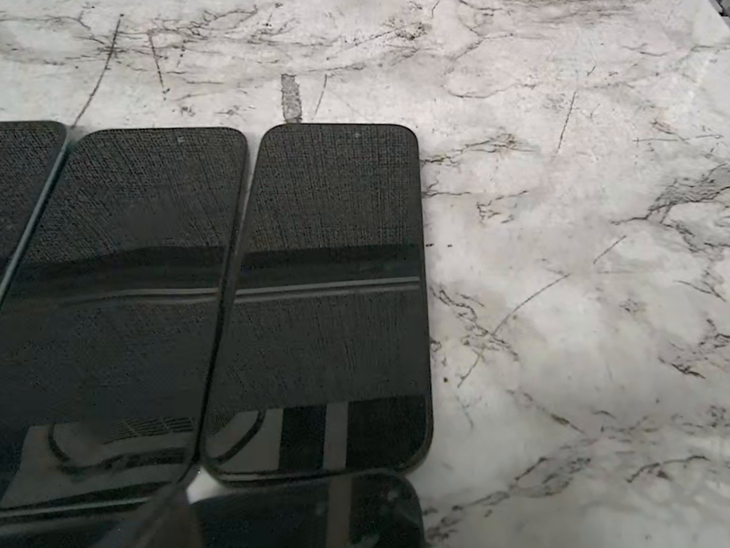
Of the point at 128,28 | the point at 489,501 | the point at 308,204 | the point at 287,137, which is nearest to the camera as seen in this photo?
the point at 489,501

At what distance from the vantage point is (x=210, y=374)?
19.3cm

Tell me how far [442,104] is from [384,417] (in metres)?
0.16

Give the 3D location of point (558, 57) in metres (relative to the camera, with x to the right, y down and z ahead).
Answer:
(0.117, -0.123, 0.301)

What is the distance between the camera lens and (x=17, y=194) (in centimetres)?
23.6

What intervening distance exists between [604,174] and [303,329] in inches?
6.22

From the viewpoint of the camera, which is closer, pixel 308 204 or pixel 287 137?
pixel 308 204

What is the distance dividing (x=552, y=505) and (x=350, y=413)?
69 mm

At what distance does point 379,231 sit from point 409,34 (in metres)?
0.15

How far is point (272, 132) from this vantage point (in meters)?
0.25

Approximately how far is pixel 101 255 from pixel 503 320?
15.0 centimetres

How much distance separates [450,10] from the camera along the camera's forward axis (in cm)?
33.0

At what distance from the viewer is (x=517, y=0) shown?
0.34 metres

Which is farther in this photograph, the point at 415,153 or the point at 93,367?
the point at 415,153

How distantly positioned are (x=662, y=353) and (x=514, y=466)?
73 mm

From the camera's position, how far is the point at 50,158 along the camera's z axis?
24.7 centimetres

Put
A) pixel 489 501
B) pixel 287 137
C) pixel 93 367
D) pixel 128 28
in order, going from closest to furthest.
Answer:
pixel 489 501 < pixel 93 367 < pixel 287 137 < pixel 128 28

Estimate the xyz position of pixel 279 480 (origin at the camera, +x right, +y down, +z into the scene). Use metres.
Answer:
(-0.023, 0.056, 0.174)

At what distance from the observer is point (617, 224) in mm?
229

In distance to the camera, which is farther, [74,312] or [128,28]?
[128,28]

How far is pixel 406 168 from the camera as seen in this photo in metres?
0.24

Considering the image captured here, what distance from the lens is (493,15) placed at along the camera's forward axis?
32.7cm

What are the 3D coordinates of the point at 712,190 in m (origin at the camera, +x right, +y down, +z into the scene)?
(0.172, -0.038, 0.238)
